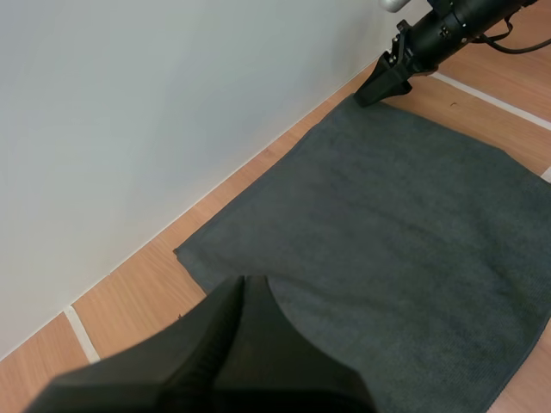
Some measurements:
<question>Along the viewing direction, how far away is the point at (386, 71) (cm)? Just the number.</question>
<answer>41.2</answer>
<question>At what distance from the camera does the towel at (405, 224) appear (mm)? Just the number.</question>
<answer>399</answer>
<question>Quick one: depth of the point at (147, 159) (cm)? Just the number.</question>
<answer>37.1</answer>
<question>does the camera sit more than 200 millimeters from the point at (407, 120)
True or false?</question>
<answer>true</answer>
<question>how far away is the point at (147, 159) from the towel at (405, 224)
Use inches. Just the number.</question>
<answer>12.1</answer>
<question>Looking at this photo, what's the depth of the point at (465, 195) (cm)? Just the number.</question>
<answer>40.3</answer>
